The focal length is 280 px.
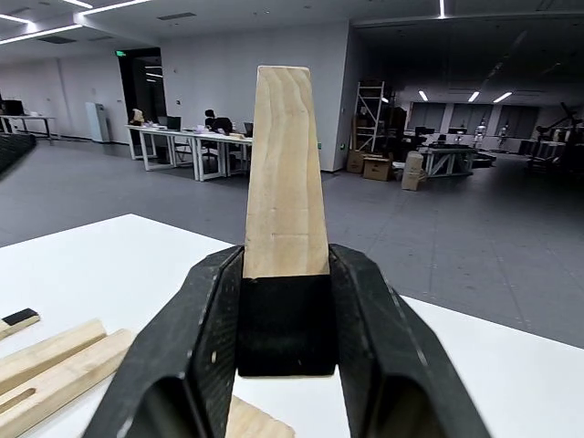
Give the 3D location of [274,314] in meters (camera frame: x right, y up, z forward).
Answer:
(-0.004, -0.024, 0.085)

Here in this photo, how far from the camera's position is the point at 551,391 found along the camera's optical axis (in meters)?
0.287

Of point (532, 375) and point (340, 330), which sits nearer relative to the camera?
point (340, 330)

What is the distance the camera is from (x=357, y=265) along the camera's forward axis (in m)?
0.077

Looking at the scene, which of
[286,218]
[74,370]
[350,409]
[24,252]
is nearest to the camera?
[350,409]

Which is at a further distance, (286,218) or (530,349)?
(530,349)

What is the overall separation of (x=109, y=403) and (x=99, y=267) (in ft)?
1.686

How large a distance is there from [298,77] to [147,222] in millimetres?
637

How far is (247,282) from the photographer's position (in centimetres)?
8.9

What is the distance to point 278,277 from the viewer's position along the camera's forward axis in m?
0.090

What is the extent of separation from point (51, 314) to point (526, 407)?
0.556m

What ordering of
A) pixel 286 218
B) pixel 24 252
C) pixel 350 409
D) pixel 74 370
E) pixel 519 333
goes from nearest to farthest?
pixel 350 409, pixel 286 218, pixel 74 370, pixel 519 333, pixel 24 252

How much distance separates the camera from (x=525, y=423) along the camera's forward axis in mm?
255

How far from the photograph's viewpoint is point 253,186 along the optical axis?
0.109 m

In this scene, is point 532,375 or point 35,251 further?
point 35,251

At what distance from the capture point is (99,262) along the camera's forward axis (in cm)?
49.0

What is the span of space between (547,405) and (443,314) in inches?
5.59

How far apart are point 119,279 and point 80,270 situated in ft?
0.257

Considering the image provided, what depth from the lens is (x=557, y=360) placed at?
1.065ft

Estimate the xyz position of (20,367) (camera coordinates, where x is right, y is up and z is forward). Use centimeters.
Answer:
(-25.6, -12.5, 26.1)

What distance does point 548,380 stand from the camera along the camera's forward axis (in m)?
0.300

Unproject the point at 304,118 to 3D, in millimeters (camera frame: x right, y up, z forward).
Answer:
(7, 55, 127)

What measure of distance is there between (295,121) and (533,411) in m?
0.352
